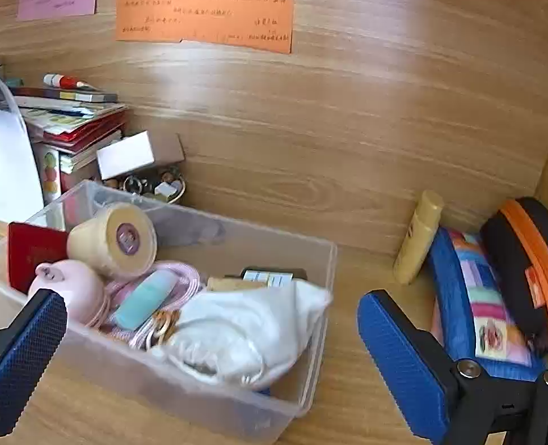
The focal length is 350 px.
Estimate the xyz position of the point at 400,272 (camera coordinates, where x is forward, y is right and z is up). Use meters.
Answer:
(0.364, 0.139, -0.056)

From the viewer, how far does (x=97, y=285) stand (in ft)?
0.72

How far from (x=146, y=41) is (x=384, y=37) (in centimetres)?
25.0

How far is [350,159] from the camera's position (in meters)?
0.36

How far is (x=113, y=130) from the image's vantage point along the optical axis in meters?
0.36

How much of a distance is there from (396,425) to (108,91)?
0.45 meters

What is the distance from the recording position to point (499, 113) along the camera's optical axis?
11.70 inches

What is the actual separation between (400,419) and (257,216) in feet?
0.89

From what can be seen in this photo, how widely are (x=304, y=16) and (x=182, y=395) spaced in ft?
1.07

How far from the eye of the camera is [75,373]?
21.8cm

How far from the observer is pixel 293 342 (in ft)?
0.61

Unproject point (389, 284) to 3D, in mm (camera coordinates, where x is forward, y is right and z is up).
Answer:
(363, 126, -67)

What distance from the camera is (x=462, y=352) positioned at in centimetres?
22.5

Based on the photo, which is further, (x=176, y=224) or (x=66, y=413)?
(x=176, y=224)

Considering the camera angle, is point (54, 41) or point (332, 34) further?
point (54, 41)

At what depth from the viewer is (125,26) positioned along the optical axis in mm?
320

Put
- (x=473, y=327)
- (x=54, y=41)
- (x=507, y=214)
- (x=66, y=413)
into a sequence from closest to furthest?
(x=66, y=413) < (x=473, y=327) < (x=507, y=214) < (x=54, y=41)

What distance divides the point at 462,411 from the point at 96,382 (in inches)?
9.58

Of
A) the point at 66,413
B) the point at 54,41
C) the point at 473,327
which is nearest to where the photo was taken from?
the point at 66,413

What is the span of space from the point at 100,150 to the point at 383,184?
30.3 cm

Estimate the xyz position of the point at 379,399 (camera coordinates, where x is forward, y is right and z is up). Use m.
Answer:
(0.244, 0.088, -0.139)

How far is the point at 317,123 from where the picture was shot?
0.35 metres

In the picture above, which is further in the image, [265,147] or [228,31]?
[265,147]
